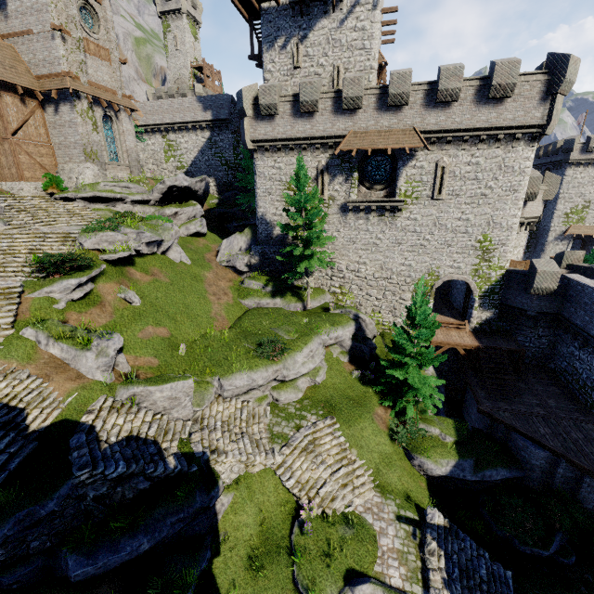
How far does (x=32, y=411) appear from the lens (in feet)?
35.0

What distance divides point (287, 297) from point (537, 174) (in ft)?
70.2

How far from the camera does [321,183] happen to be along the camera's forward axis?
75.6 feet

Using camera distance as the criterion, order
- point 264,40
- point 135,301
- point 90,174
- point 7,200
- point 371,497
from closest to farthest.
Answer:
point 371,497, point 135,301, point 7,200, point 90,174, point 264,40

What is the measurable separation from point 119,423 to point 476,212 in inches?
965

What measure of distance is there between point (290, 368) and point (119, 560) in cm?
1039

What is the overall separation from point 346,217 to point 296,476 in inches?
707

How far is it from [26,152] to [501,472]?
3768 cm

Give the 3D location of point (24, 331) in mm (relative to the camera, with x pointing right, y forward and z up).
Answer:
(-11293, 12312, -1443)

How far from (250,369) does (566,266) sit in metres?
26.0

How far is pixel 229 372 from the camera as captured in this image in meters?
15.8

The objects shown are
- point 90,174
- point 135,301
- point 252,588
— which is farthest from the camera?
point 90,174

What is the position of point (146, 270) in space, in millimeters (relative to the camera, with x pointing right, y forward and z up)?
(-10037, 19766, 1760)

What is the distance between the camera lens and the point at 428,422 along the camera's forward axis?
56.4 ft

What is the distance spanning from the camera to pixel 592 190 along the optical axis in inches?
1746

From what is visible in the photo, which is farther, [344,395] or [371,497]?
[344,395]

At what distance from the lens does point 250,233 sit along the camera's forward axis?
26.5m

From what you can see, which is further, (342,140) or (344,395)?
(342,140)

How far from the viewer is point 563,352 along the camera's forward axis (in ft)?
67.7

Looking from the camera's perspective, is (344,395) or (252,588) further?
(344,395)

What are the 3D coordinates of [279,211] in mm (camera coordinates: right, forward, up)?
(-1424, 24625, 7118)

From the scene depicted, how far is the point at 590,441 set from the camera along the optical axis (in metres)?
15.6

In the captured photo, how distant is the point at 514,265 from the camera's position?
24422 millimetres
